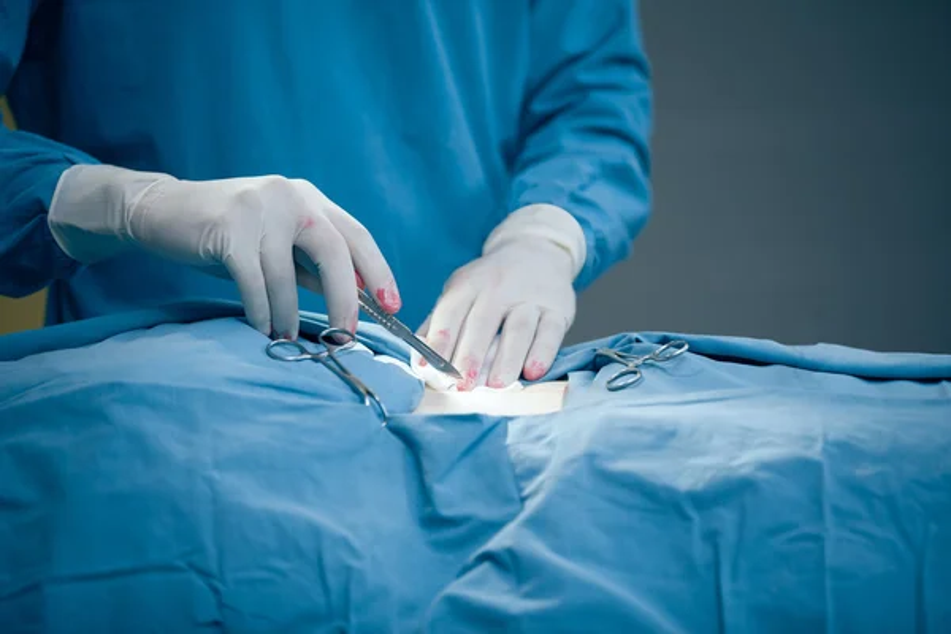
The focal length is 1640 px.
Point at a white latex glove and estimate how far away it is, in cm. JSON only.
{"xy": [227, 238], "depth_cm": 116.3}
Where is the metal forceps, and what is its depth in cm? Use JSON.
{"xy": [328, 363], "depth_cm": 107.7}
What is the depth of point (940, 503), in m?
0.92
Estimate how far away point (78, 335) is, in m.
1.11
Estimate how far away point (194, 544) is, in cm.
90.4
